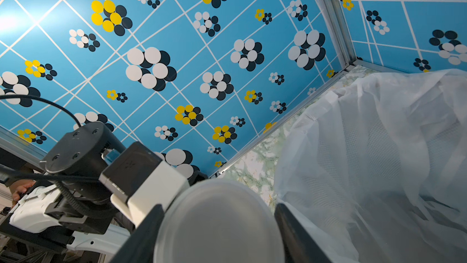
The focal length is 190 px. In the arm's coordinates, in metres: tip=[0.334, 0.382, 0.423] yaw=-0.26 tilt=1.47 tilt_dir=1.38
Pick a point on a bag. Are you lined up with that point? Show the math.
Bag: pixel (370, 147)
Going straight down, the gripper lands at: (215, 214)
Gap right in the image: about 0.138 m
Gap up in the image: about 0.163 m
Image right, in the arm's axes = (cos(yaw), sin(yaw)) = (cos(-0.26), sin(-0.26)) = (0.966, -0.257)
Image up, in the arm's axes = (-sin(yaw), cos(yaw)) = (0.257, 0.966)
Move = gap right * image right + gap up * image up = 0.138 * (0.966, -0.257) + 0.163 * (0.257, 0.966) = (0.175, 0.122) m
Goal = tip + move = (0.334, 0.382) + (0.175, 0.122) = (0.509, 0.504) m
Length of the move = sqrt(0.175^2 + 0.122^2) = 0.213 m
Lined up (within 0.02 m)? 0.213 >= 0.02, so no
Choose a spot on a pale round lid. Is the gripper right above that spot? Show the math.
Pale round lid: pixel (218, 234)
Going straight down, the gripper lands at: (215, 214)
Gap right in the image: about 0.007 m
Gap up in the image: about -0.014 m
Image right, in the arm's axes = (cos(yaw), sin(yaw)) = (cos(-0.26), sin(-0.26)) = (0.966, -0.257)
Image up, in the arm's axes = (-sin(yaw), cos(yaw)) = (0.257, 0.966)
Move = gap right * image right + gap up * image up = 0.007 * (0.966, -0.257) + (-0.014) * (0.257, 0.966) = (0.003, -0.015) m
Goal = tip + move = (0.334, 0.382) + (0.003, -0.015) = (0.337, 0.367) m
Length of the move = sqrt(0.003^2 + (-0.015)^2) = 0.015 m
Lined up (within 0.02 m)? 0.015 < 0.02, so yes
